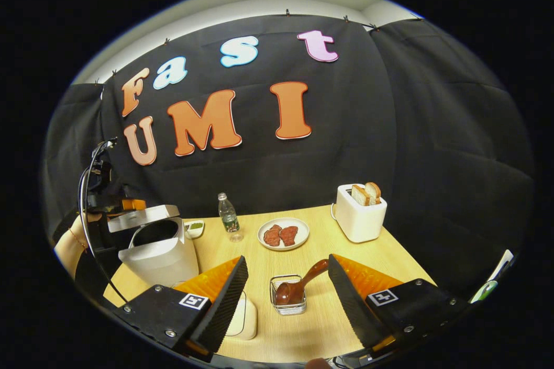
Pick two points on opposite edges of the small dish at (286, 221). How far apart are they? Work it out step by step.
Actual span ≈ 20.6 cm
Edges: (257, 234), (308, 234)
Span in pixels = 308 - 257 = 51 px
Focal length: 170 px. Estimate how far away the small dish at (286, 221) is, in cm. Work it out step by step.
Distance from the camera = focal length * actual span / span in pixels = 170 * 20.6 / 51 = 68.7 cm
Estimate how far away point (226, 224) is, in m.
0.61
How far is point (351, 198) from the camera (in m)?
0.54
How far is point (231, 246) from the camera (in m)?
0.61
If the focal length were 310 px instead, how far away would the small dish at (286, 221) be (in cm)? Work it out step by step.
Distance from the camera = focal length * actual span / span in pixels = 310 * 20.6 / 51 = 125.2 cm
